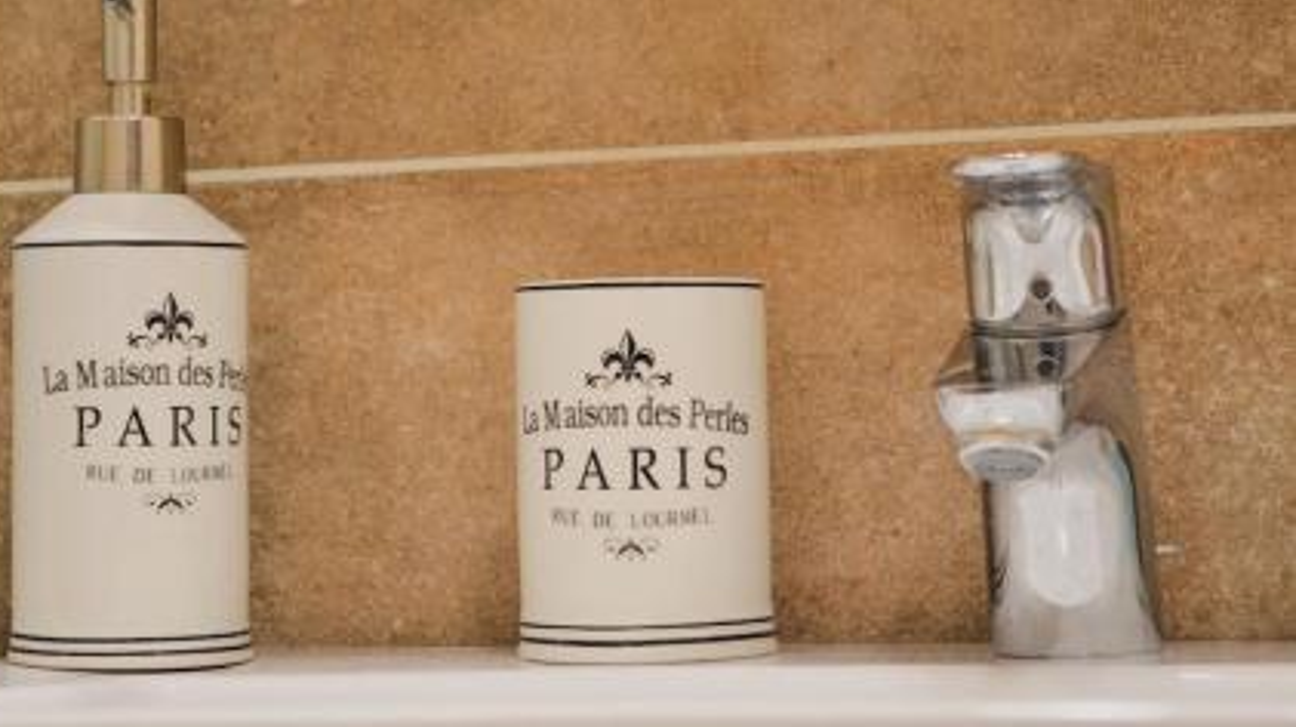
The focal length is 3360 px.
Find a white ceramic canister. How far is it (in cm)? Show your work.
Pixel: (644, 469)
Opposite edges: (641, 278), (648, 660)
Apparent size = sqrt((648 - 641)^2 + (660 - 278)^2) = 382 px
Real size ≈ 10.8 cm
Distance = focal length * real size / apparent size = 3360 * 10.8 / 382 = 95.0 cm
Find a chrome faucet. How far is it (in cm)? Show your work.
Pixel: (1054, 414)
Opposite edges: (1023, 155), (1078, 654)
Apparent size = sqrt((1078 - 1023)^2 + (654 - 155)^2) = 502 px
Real size ≈ 13.9 cm
Distance = focal length * real size / apparent size = 3360 * 13.9 / 502 = 93.0 cm
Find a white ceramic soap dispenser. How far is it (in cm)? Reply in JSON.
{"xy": [127, 395], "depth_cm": 96.6}
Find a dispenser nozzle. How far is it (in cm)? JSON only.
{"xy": [130, 115], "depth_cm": 100.5}
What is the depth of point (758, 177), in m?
1.026
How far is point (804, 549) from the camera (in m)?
1.011
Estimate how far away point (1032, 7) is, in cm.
100.9
